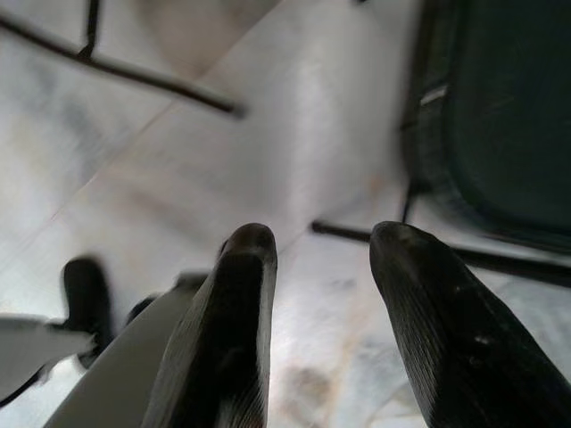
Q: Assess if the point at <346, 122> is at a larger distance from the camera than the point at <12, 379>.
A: Yes
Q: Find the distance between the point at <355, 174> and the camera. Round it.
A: About 25 inches
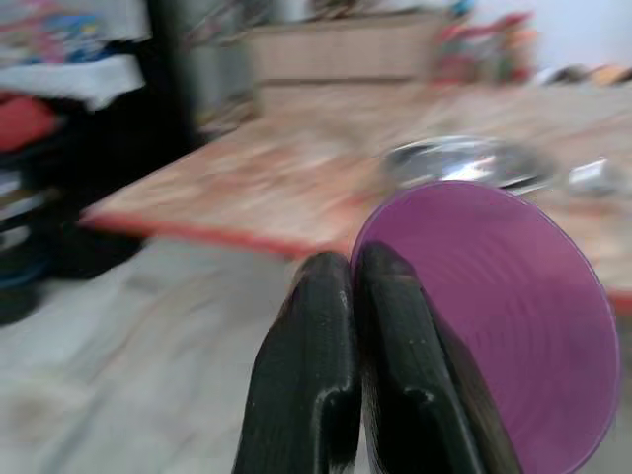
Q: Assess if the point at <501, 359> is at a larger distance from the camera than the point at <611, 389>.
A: Yes
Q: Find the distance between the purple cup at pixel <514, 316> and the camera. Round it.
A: About 5 inches
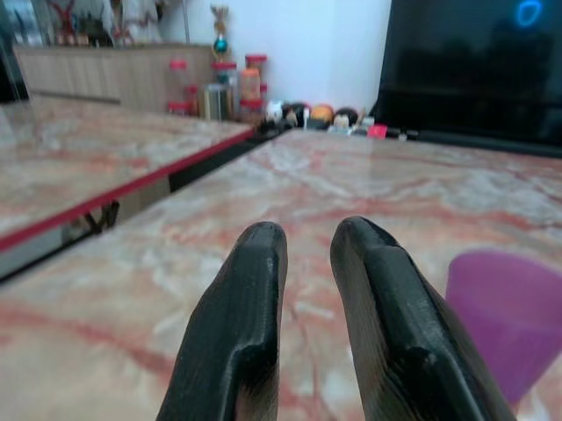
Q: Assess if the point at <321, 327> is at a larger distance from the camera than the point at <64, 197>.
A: No
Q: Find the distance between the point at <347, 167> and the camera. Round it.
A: About 26 inches
